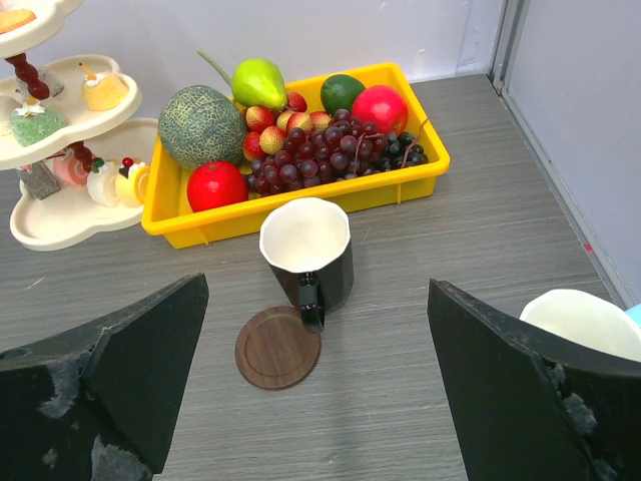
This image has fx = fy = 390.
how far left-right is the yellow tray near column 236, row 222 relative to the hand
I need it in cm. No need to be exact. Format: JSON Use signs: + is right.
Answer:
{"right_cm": -10}
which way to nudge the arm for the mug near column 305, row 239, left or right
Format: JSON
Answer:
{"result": "left"}
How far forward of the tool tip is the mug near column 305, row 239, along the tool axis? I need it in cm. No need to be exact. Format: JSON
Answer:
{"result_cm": 16}
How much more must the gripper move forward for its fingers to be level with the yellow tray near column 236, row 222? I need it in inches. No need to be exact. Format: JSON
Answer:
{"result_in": 9}
